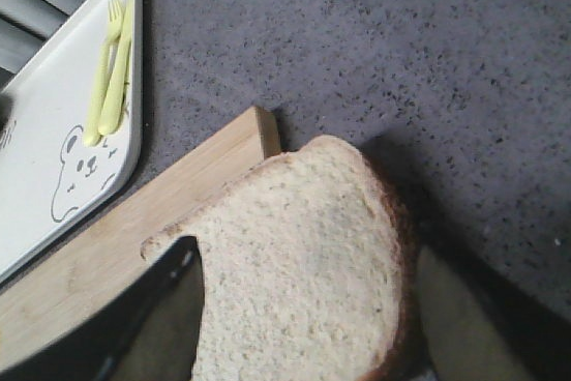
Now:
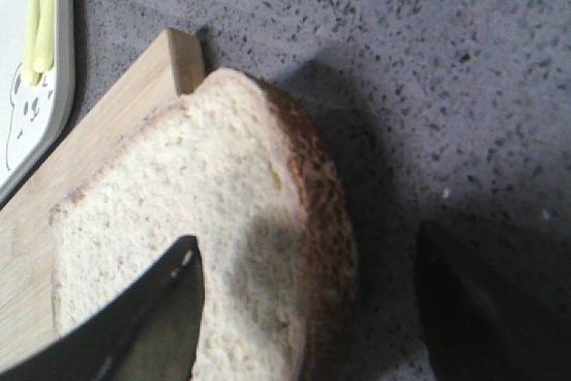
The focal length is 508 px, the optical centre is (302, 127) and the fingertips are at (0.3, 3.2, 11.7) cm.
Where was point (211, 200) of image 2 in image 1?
[313, 227]
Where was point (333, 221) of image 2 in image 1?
[412, 240]
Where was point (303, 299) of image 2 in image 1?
[396, 290]
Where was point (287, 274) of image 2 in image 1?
[381, 275]
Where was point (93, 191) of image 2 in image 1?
[193, 225]
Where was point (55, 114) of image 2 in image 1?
[124, 169]
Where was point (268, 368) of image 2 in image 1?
[365, 341]
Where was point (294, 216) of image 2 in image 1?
[387, 235]
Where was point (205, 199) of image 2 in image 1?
[307, 226]
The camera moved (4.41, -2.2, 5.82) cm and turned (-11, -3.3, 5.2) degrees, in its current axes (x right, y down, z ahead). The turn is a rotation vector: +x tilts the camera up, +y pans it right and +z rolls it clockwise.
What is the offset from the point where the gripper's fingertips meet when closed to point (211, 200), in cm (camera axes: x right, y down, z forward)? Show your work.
Match in image 1: (313, 227)
Lens distortion: small
Without the rotation = (313, 227) rotated by (11, 3.3, -5.2) degrees = (346, 126)
Disparity in x = 346 − 211 = 135 px
Pixels from centre = 346 − 302 = 44 px
Depth = (focal length × move right − pixels from centre × move ahead) / disparity = (508 × 4.41 − 44 × 5.82) / 135 = (2240.28 − 256.08) / 135 = 1984.2 / 135 = 14.7 cm
Right of the camera = (x − centre x) × depth / focal length = (211 − 302) × 14.7 / 508 = -2.6 cm
Down from the camera = (y − centre y) × depth / focal length = (200 − 127) × 14.7 / 508 = 2.1 cm
From the fingertips = (right, down, depth) − fingertips = (-2.6, 2.1, 14.7) − (0.3, 3.2, 11.7) = (-2.9, -1.1, 3.0) cm
Between the fingers? no
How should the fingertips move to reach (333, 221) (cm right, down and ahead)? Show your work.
Match in image 1: (412, 240)
Lens distortion: small
Without the rotation = (412, 240) rotated by (11, 3.3, -5.2) degrees = (446, 130)
Disparity in x = 446 − 333 = 113 px
Pixels from centre = 446 − 302 = 144 px
Depth = (focal length × move right − pixels from centre × move ahead) / disparity = (508 × 4.41 − 144 × 5.82) / 113 = (2240.28 − 838.08) / 113 = 1402.2 / 113 = 12.4 cm
Right of the camera = (x − centre x) × depth / focal length = (333 − 302) × 12.4 / 508 = 0.8 cm
Down from the camera = (y − centre y) × depth / focal length = (221 − 127) × 12.4 / 508 = 2.3 cm
From the fingertips = (right, down, depth) − fingertips = (0.8, 2.3, 12.4) − (0.3, 3.2, 11.7) = (0.5, -0.9, 0.7) cm
Between the fingers? maybe
